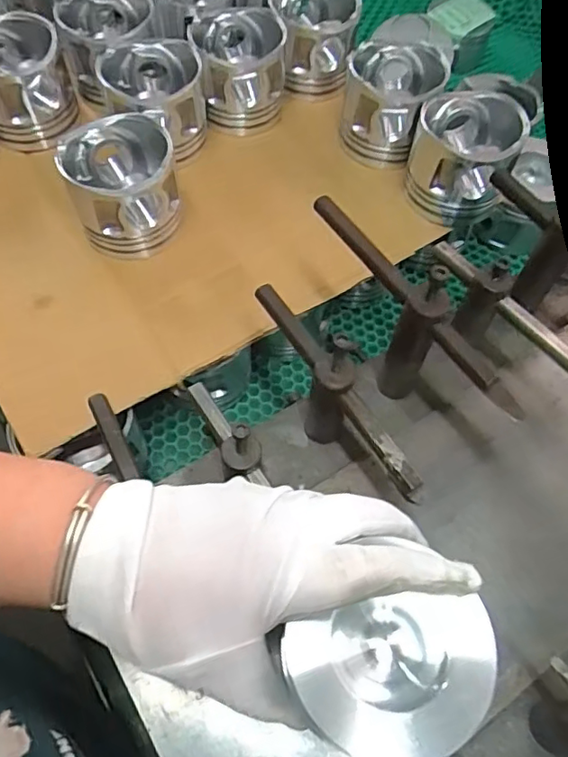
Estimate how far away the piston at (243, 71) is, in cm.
52.0
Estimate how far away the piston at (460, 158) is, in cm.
47.0
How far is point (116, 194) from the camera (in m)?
0.41
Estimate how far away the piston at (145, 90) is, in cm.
50.0
